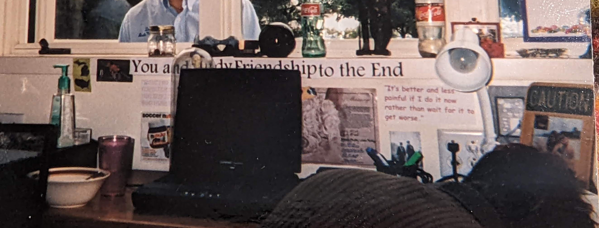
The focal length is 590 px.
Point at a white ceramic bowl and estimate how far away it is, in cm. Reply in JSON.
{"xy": [72, 185], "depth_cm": 125.2}
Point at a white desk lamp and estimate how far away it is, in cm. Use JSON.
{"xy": [469, 76], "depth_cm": 121.9}
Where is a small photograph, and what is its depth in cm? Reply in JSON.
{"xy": [338, 125], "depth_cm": 132.4}
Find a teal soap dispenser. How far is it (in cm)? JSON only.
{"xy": [63, 109], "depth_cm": 141.9}
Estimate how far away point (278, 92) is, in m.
1.27
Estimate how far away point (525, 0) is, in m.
1.20
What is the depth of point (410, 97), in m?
1.28
